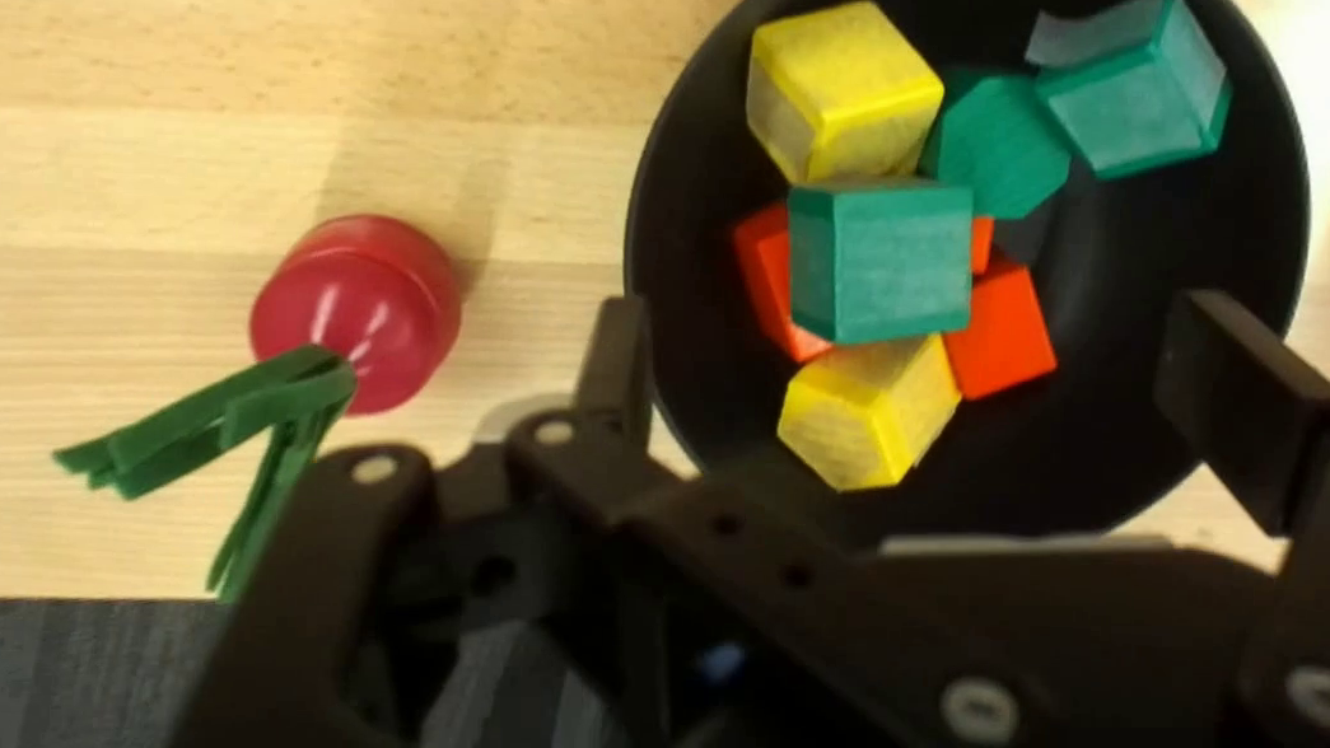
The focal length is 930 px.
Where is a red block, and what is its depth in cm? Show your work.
Pixel: (999, 351)
Endpoints: (945, 342), (1040, 310)
Size in the image = sqrt((1040 - 945)^2 + (342 - 310)^2) = 100 px
Real size ≈ 2.9 cm
Depth = focal length * real size / size in the image = 930 * 2.9 / 100 = 27.0 cm
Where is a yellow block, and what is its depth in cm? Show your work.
Pixel: (847, 90)
Endpoints: (747, 99), (940, 82)
Size in the image = sqrt((940 - 747)^2 + (99 - 82)^2) = 194 px
Real size ≈ 5.2 cm
Depth = focal length * real size / size in the image = 930 * 5.2 / 194 = 24.9 cm
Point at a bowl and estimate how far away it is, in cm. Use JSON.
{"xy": [1055, 457], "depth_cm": 27.8}
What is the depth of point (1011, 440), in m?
0.29
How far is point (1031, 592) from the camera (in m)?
0.09
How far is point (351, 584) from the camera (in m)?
0.09
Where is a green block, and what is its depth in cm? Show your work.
Pixel: (881, 230)
Endpoints: (791, 264), (969, 257)
Size in the image = sqrt((969 - 791)^2 + (264 - 257)^2) = 178 px
Real size ≈ 4.5 cm
Depth = focal length * real size / size in the image = 930 * 4.5 / 178 = 23.5 cm
